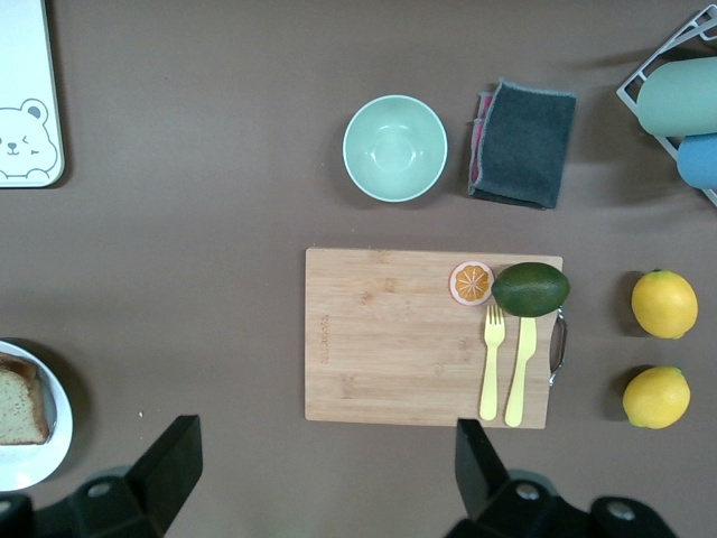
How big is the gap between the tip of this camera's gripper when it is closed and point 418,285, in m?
0.406

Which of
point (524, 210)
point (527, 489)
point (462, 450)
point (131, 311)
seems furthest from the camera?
point (131, 311)

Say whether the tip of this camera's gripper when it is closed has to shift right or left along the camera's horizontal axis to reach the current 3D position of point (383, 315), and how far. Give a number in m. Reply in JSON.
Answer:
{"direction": "right", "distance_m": 0.040}

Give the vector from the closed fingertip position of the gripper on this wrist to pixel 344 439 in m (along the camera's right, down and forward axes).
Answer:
(-0.013, 0.179, 0.447)

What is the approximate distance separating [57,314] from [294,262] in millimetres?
343

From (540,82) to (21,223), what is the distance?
2.303ft

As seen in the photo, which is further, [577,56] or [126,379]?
[126,379]

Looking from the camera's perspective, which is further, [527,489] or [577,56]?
[577,56]

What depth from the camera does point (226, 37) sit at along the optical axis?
0.535 meters

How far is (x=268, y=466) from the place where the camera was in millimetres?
622

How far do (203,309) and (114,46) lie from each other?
353mm

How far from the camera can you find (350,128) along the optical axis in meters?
0.495

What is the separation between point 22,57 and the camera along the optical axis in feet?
1.781

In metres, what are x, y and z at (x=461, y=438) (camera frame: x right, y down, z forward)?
(0.032, 0.055, 0.141)

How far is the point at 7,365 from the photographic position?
550mm

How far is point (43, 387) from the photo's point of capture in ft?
1.962

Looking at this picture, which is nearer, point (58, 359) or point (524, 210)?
point (524, 210)

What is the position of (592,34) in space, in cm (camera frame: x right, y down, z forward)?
(27.9, -28.6, 51.9)

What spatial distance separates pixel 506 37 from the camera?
0.523m

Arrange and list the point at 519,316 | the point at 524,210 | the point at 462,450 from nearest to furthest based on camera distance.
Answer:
1. the point at 462,450
2. the point at 519,316
3. the point at 524,210

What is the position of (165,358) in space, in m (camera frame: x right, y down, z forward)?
(-0.274, 0.122, 0.603)

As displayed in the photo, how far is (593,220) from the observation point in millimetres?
552

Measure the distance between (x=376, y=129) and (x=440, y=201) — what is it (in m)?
0.121

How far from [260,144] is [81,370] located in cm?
41.0

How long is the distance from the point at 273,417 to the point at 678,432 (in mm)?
561

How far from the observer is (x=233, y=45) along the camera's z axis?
536 millimetres

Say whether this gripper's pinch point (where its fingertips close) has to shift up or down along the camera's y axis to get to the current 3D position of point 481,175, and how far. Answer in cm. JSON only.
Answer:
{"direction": "up", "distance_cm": 17.2}
